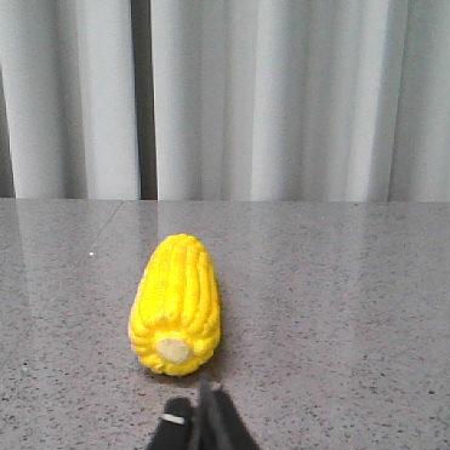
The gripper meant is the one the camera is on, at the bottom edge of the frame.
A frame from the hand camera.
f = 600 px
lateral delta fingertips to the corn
It's 1.2 centimetres to the left.
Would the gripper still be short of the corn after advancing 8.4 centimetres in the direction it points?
yes
